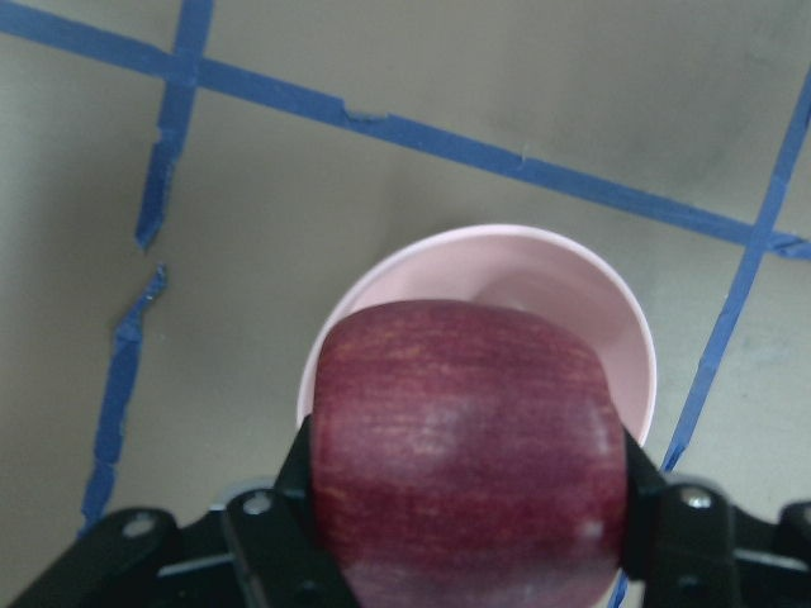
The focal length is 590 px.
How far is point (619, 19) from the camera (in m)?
0.225
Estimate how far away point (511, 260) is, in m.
0.221
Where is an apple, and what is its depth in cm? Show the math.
Pixel: (469, 456)
Edges: (312, 454), (624, 454)
Size in pixels = 624 − 312 = 312 px
True size ≈ 6.6 cm
Depth = focal length × true size / size in pixels = 590 × 6.6 / 312 = 12.5 cm
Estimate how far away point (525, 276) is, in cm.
22.6
